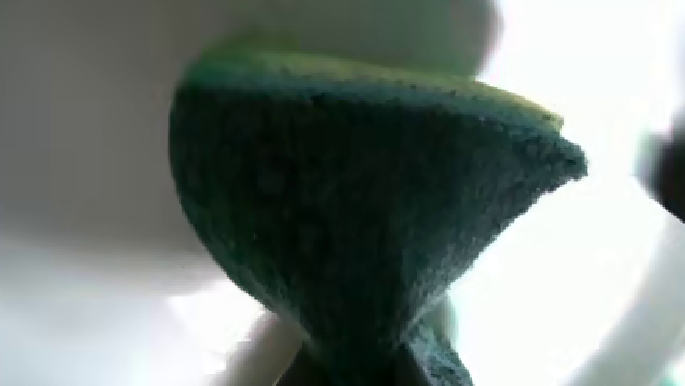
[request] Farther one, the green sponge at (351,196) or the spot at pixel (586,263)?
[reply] the spot at pixel (586,263)
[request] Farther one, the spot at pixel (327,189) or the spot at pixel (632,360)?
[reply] the spot at pixel (632,360)
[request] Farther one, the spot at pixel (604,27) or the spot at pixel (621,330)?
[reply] the spot at pixel (621,330)
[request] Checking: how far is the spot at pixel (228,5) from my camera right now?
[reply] about 9.0cm
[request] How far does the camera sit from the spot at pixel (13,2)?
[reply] about 8.1cm
